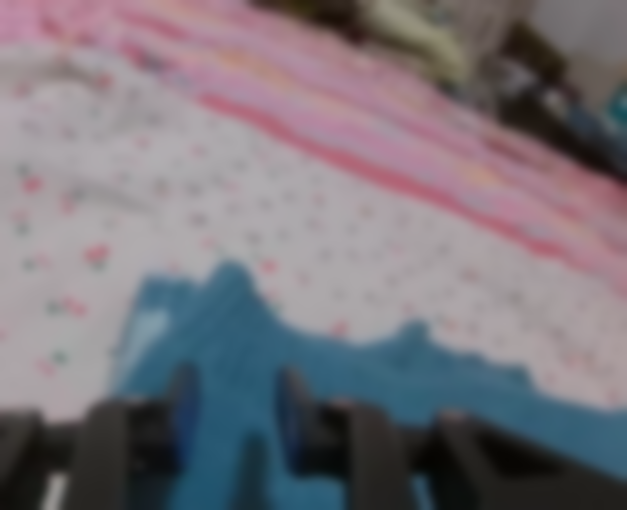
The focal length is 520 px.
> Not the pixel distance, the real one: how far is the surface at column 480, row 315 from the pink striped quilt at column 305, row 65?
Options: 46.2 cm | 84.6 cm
46.2 cm
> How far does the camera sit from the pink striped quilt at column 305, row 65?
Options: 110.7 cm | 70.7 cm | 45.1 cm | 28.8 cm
70.7 cm
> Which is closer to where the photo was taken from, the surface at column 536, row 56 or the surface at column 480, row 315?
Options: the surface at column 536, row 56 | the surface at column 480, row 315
the surface at column 480, row 315
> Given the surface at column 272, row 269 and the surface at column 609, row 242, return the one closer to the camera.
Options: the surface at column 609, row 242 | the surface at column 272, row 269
the surface at column 272, row 269
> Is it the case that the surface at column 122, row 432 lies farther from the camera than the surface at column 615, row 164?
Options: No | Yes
No
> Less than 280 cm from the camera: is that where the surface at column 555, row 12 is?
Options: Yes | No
Yes
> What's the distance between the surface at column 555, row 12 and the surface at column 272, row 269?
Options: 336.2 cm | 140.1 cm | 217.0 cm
217.0 cm
